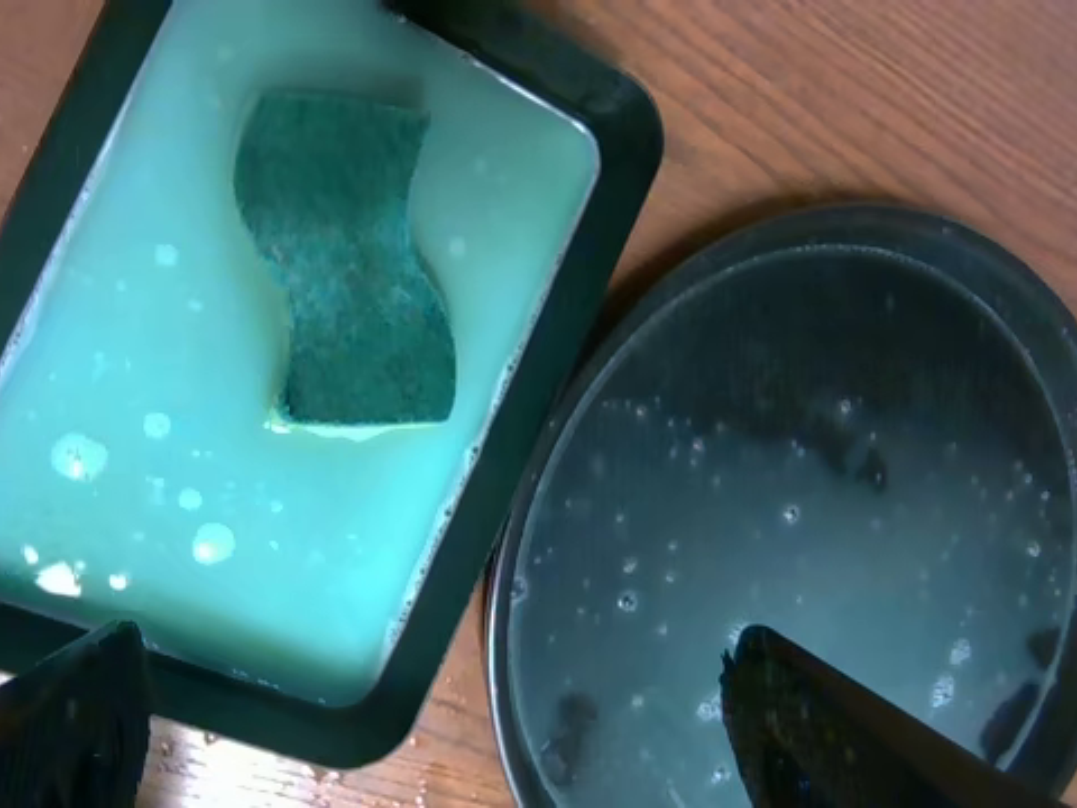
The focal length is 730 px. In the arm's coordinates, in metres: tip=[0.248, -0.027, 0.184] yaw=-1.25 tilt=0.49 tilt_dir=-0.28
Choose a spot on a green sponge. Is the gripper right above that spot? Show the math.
Green sponge: at (348, 279)
Spot straight below the gripper: (292, 465)
Offset right in the picture: about 0.017 m
Offset up in the picture: about 0.068 m
Picture right, in the arm's axes = (cos(yaw), sin(yaw)) = (cos(-1.25), sin(-1.25)) = (0.315, -0.949)
Picture up, in the arm's axes = (-sin(yaw), cos(yaw)) = (0.949, 0.315)
Move = offset right * picture right + offset up * picture up = 0.017 * (0.315, -0.949) + 0.068 * (0.949, 0.315) = (0.070, 0.005) m
New position = tip + move = (0.248, -0.027) + (0.070, 0.005) = (0.318, -0.022) m
Length of the move = sqrt(0.070^2 + 0.005^2) = 0.070 m
Lined up (within 0.02 m)? 0.070 >= 0.02, so no
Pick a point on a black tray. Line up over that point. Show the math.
Black tray: at (793, 494)
Spot straight below the gripper: (292, 465)
Offset right in the picture: about 0.232 m
Offset up in the picture: about -0.021 m
Picture right, in the arm's axes = (cos(yaw), sin(yaw)) = (cos(-1.25), sin(-1.25)) = (0.315, -0.949)
Picture up, in the arm's axes = (-sin(yaw), cos(yaw)) = (0.949, 0.315)
Move = offset right * picture right + offset up * picture up = 0.232 * (0.315, -0.949) + (-0.021) * (0.949, 0.315) = (0.053, -0.227) m
New position = tip + move = (0.248, -0.027) + (0.053, -0.227) = (0.301, -0.254) m
Length of the move = sqrt(0.053^2 + (-0.227)^2) = 0.233 m
Lined up before the move (within 0.02 m)? 0.233 >= 0.02, so no
